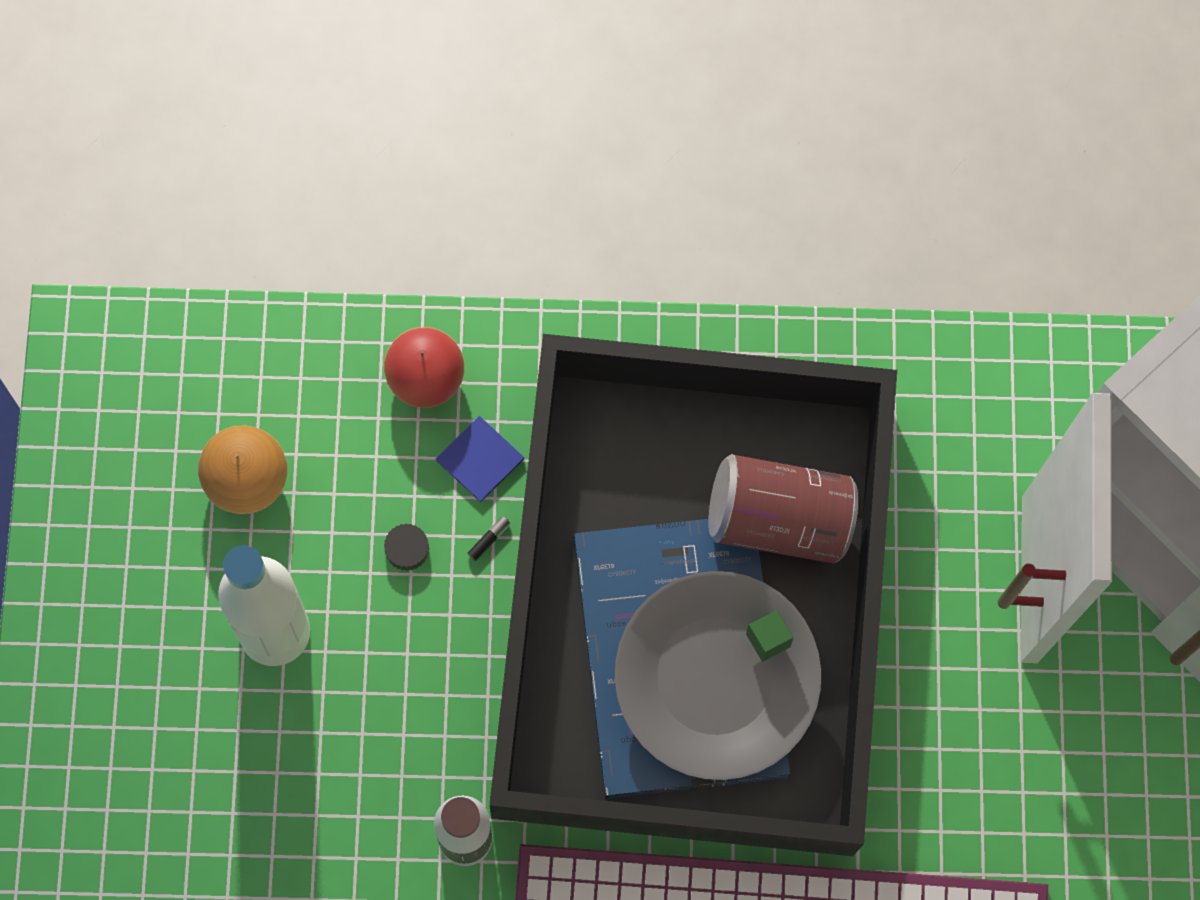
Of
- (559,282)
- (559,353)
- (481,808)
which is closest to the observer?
(481,808)

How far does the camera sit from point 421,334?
213.8 centimetres

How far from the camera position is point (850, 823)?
6.595ft

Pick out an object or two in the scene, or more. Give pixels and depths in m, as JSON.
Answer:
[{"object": "plate", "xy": [715, 677], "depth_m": 2.081}, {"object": "cap", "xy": [406, 547], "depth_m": 2.129}]

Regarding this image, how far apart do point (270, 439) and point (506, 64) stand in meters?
1.06

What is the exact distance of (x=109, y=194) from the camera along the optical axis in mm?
2998

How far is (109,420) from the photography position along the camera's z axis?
85.48 inches

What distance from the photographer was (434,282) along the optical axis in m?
2.97

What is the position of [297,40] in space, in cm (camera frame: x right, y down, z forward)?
(-36.7, -49.7, 306.0)

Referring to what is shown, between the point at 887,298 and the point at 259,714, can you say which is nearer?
the point at 259,714

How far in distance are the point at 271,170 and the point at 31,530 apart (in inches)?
37.86

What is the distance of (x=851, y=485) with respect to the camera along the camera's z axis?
82.14 inches

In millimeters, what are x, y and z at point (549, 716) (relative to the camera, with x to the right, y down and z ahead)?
(-42, 222, 2103)

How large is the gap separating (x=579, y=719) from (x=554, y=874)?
0.13 m

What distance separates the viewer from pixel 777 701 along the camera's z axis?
6.822 ft

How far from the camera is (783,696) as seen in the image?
2.08 metres

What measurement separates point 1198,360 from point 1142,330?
12.75 inches

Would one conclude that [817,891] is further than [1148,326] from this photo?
No
